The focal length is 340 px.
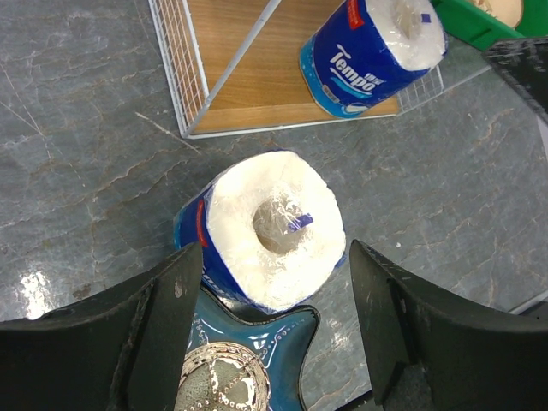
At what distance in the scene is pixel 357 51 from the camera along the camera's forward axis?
311 millimetres

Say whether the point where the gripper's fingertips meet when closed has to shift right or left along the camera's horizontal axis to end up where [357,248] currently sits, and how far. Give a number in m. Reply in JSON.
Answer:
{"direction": "right", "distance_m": 0.034}

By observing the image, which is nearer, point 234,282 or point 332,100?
point 234,282

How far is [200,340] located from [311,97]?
0.28 metres

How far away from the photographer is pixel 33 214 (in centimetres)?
25.7

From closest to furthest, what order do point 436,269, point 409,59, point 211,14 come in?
point 409,59 → point 211,14 → point 436,269

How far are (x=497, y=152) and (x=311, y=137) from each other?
390 millimetres

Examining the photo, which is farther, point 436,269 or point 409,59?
point 436,269

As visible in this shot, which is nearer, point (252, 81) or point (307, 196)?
point (307, 196)

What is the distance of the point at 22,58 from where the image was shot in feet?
0.88

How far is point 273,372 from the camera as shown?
0.32m

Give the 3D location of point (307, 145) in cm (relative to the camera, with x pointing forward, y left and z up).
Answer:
(39.0, -3.3, 7.1)

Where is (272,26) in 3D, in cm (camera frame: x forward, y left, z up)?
(37.5, 0.7, 20.2)

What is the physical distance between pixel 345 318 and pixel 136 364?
332 millimetres

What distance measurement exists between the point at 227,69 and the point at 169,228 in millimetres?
160

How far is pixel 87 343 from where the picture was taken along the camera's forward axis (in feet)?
0.20

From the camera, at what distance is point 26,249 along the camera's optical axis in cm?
25.2

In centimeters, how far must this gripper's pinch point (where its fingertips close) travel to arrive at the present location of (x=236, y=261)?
6.8

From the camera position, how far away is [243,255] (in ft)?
0.70

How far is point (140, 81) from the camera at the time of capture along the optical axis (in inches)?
12.19

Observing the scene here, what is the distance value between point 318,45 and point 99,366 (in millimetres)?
358

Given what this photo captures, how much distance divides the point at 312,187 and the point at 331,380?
0.23 m

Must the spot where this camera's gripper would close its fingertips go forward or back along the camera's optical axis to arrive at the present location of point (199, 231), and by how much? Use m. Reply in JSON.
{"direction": "forward", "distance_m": 0.071}

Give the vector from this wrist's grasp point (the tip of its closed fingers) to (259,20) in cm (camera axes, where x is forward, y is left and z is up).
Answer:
(1.3, 0.8, 10.9)

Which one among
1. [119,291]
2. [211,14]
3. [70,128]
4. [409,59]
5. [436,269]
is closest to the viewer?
[119,291]

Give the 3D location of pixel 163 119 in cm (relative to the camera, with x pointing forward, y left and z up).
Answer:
(31.5, 10.9, 8.2)

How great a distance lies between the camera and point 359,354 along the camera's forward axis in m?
0.38
